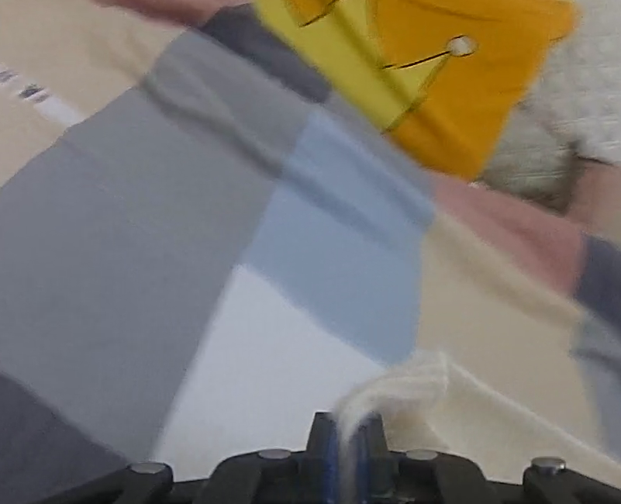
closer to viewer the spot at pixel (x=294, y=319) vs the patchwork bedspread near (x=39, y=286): the patchwork bedspread near (x=39, y=286)
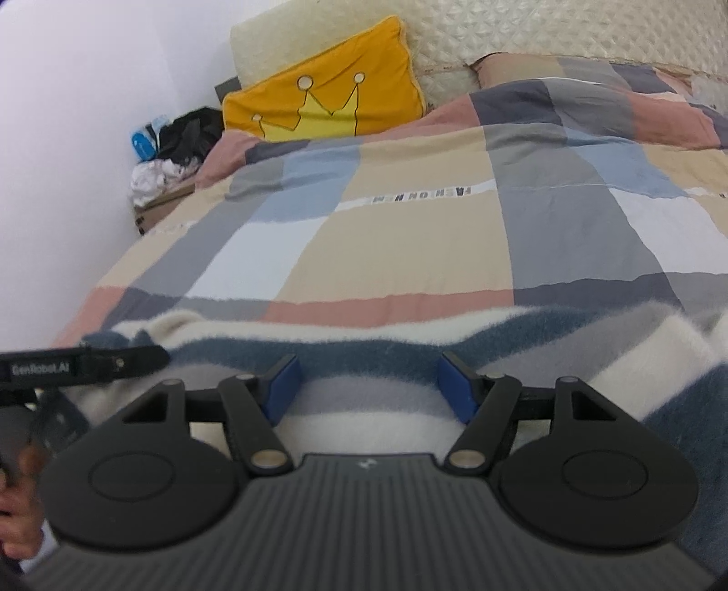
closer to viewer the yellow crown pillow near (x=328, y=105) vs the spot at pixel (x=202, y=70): the yellow crown pillow near (x=328, y=105)
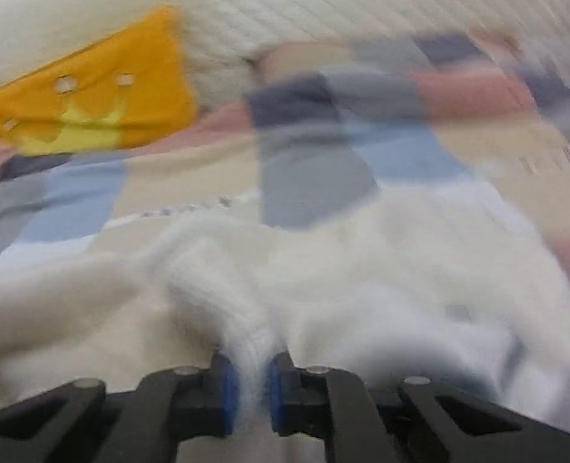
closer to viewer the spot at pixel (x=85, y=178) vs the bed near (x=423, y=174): the bed near (x=423, y=174)
